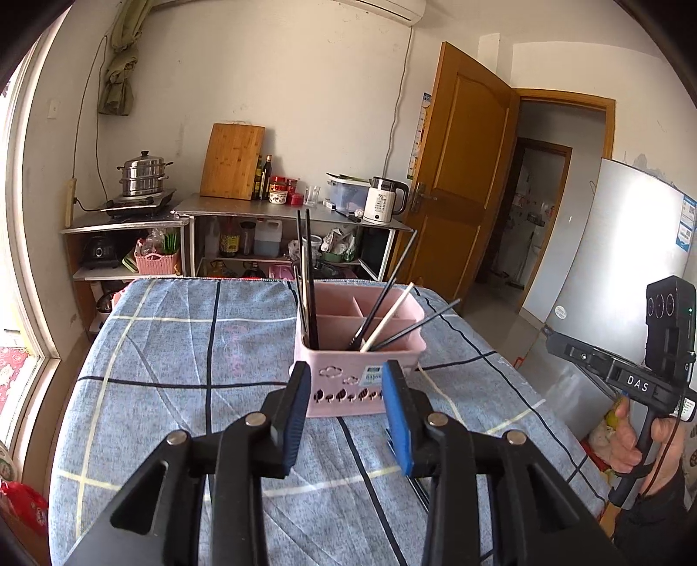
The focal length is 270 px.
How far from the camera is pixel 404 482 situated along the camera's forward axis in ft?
0.810

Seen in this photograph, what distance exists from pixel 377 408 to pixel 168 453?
1.029 feet

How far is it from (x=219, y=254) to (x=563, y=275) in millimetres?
3035

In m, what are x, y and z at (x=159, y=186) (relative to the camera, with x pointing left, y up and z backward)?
(0.914, 0.559, -1.005)

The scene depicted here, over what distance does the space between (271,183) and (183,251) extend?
64.9 cm

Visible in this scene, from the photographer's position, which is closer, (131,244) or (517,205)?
(131,244)

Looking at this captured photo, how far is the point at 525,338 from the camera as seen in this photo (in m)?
2.142

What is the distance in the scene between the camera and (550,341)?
181 millimetres

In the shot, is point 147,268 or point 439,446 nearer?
point 439,446

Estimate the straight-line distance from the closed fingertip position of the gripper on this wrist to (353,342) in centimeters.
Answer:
18.6

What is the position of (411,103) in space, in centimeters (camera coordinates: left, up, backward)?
(-45.2, 133.7, -143.2)

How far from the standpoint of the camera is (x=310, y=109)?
1.289 metres

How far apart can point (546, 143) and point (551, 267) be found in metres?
1.434

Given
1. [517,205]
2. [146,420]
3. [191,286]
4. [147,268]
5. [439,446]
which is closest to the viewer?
[439,446]

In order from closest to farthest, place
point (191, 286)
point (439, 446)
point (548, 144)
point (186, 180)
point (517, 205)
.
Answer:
point (439, 446) < point (191, 286) < point (186, 180) < point (548, 144) < point (517, 205)

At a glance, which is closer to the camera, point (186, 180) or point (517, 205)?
point (186, 180)

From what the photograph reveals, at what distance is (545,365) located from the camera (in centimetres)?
87.2

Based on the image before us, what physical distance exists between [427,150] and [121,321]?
5.082 ft

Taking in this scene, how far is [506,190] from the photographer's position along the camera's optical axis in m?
2.737

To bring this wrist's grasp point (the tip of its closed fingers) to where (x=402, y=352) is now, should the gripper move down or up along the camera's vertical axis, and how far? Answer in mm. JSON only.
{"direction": "down", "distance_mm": 23}

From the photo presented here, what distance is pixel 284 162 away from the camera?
1.410 m

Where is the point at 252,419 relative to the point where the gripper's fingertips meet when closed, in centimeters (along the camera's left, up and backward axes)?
(2.9, -0.3, 5.5)

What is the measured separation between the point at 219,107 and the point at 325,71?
0.658m

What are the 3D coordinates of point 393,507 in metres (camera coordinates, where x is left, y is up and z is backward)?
(-0.051, -0.219, -0.216)

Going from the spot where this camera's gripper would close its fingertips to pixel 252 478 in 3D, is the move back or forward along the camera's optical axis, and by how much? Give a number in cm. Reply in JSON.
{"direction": "back", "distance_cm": 7.6}

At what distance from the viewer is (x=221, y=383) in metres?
0.321

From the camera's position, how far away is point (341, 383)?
29.8cm
